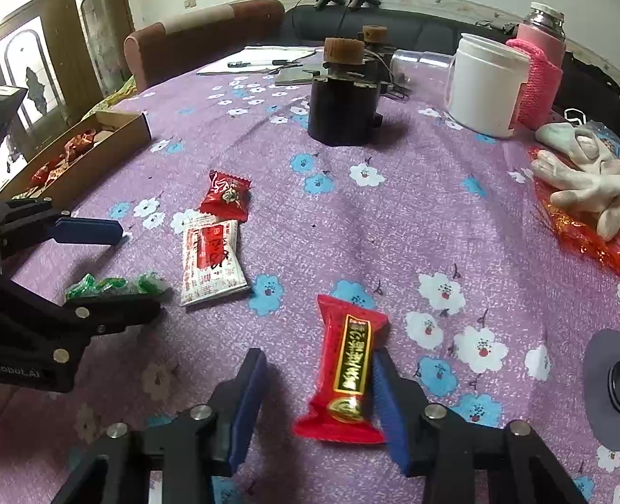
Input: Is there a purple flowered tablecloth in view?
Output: Yes.
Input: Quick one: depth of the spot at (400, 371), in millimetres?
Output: 118 millimetres.
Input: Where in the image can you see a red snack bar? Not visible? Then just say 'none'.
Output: (349, 370)
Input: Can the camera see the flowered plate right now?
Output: No.
